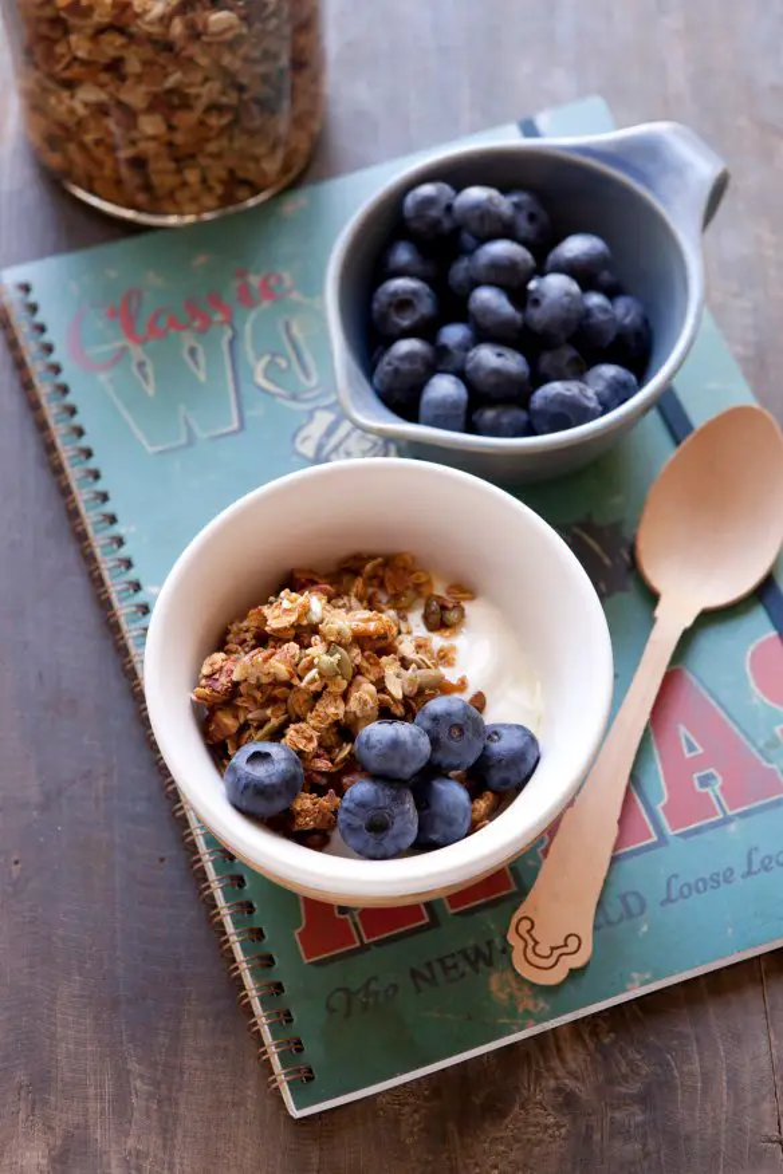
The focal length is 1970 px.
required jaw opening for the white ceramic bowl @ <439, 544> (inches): 4.4
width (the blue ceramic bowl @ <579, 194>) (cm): 12.1
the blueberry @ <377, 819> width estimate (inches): 0.7
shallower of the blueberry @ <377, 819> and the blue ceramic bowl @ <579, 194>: blueberry
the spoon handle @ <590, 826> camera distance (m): 0.501
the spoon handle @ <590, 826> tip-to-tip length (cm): 10.4
